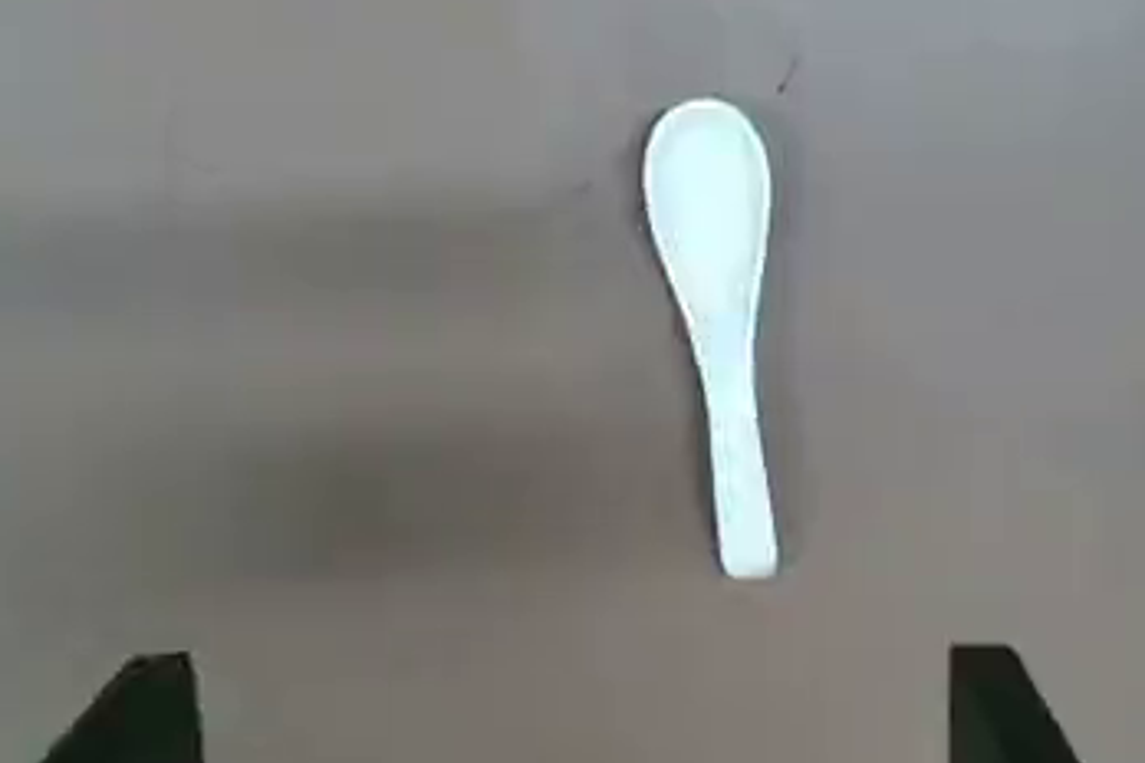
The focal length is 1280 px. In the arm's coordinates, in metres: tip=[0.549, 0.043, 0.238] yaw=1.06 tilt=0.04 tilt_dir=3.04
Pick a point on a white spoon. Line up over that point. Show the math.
White spoon: at (705, 159)
Spot straight below the gripper: (641, 332)
Error right in the image ≈ 0.019 m
Error up in the image ≈ 0.053 m
Image right, in the arm's axes = (cos(yaw), sin(yaw)) = (cos(1.06), sin(1.06)) = (0.489, 0.872)
Image up, in the arm's axes = (-sin(yaw), cos(yaw)) = (-0.872, 0.489)
Move = error right × image right + error up × image up = 0.019 × (0.489, 0.872) + 0.053 × (-0.872, 0.489) = (-0.037, 0.042) m
Target = tip + move = (0.549, 0.043) + (-0.037, 0.042) = (0.512, 0.085) m
Distance to move = √((-0.037)² + 0.042²) = 0.056 m
Lined up before the move (within 0.02 m)? 0.056 ≥ 0.02, so no
